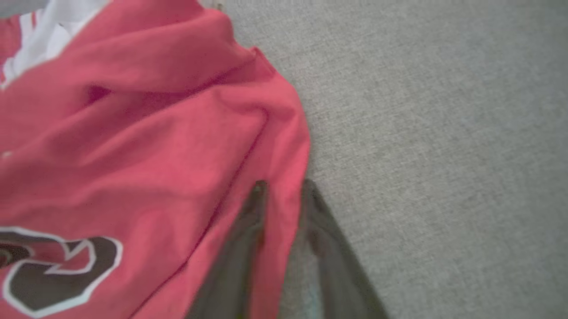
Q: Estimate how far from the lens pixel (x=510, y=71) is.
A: about 111 mm
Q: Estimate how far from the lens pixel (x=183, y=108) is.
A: about 90 mm
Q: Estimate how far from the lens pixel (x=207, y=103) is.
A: about 89 mm
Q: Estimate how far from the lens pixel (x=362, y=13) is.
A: about 128 mm
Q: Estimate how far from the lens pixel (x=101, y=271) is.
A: about 87 mm
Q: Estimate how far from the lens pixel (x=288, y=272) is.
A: about 98 mm
